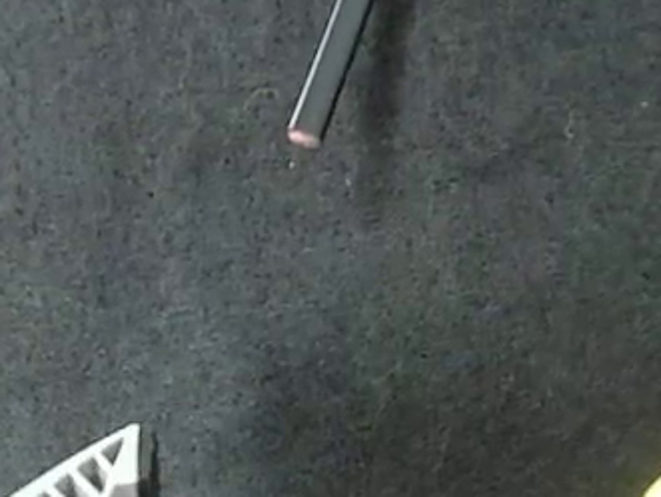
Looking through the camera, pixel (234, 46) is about fifteen centimetres away.
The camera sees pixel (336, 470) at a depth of fourteen centimetres.
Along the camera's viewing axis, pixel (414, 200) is fourteen centimetres out.
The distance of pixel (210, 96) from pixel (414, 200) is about four centimetres.
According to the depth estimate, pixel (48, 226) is fifteen centimetres from the camera.
